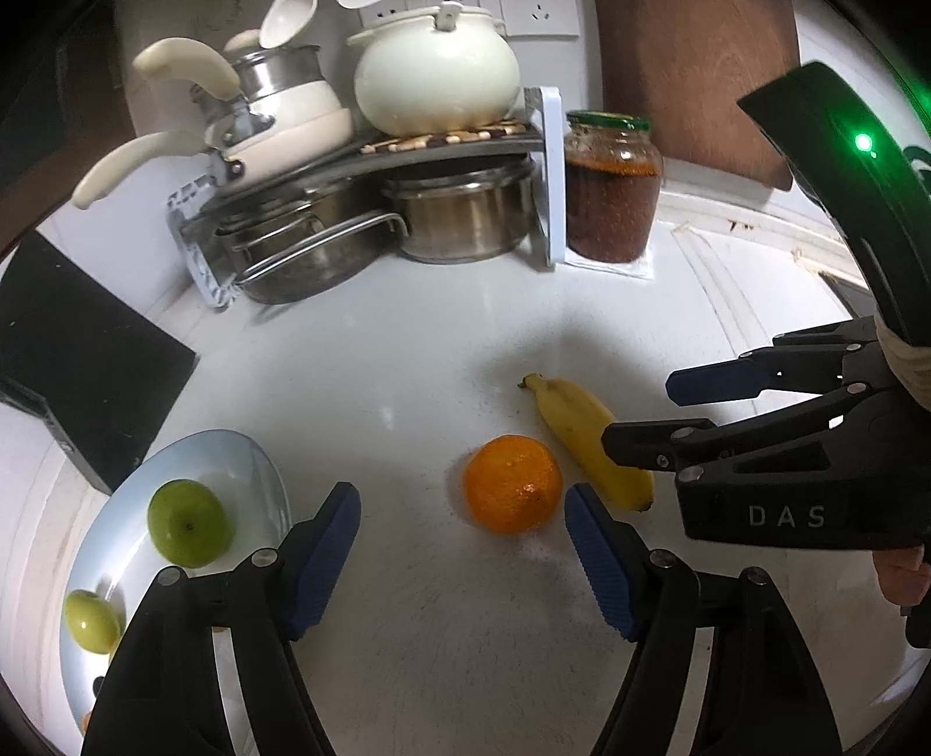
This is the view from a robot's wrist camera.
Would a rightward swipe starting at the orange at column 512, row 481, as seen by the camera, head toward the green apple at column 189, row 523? no
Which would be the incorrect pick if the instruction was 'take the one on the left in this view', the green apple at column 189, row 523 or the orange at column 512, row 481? the orange
